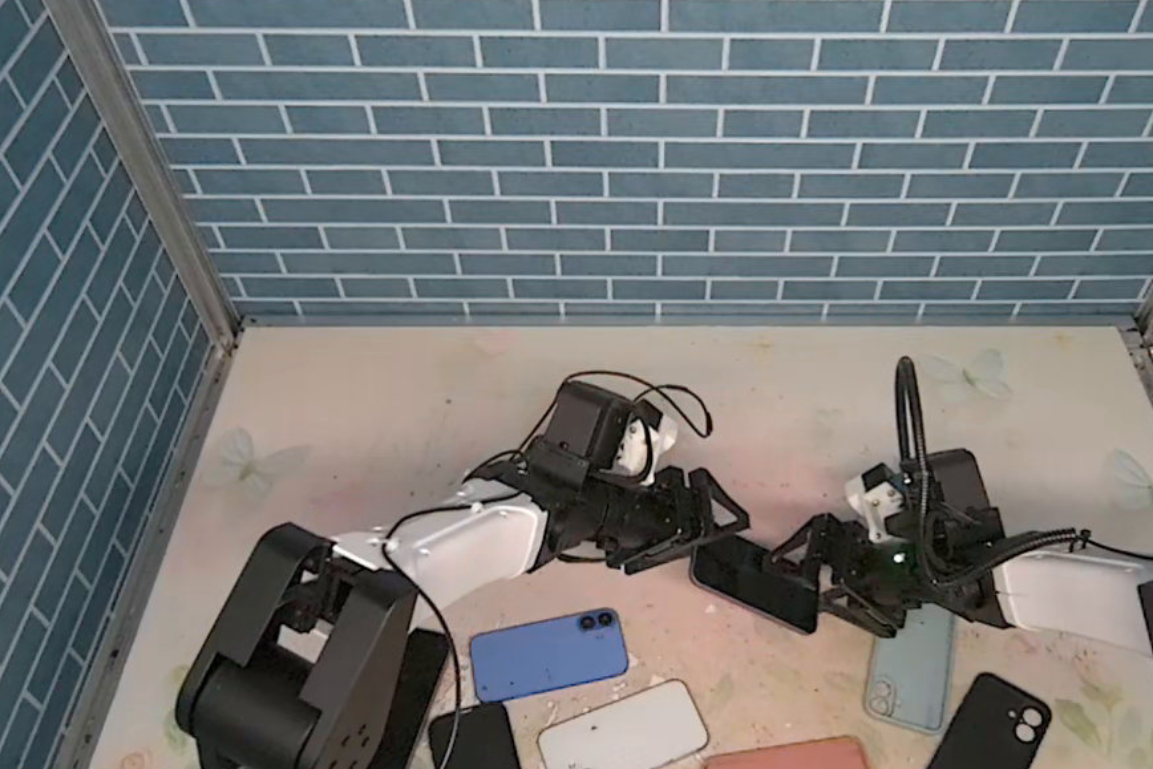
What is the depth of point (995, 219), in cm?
115.9
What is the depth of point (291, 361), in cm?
122.7
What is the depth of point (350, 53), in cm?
98.9
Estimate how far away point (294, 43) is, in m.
0.980
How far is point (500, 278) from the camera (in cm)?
122.1
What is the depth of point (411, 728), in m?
0.898
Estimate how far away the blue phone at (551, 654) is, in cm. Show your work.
Opposite edges: (472, 670), (630, 639)
Actual size ≈ 15.4 cm
Size in the image = √((630 − 472)² + (670 − 639)²) = 161 px
Focal length ≈ 980 px
Depth = focal length × actual size ÷ size in the image = 980 × 15.4 ÷ 161 = 93.7 cm
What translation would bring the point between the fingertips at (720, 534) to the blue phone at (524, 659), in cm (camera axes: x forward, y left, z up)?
3.4, 19.0, -12.6
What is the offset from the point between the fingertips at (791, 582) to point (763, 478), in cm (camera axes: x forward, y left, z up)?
12.7, 1.3, 9.3
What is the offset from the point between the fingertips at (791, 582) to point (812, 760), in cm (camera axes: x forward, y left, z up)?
-7.3, -0.9, -14.9
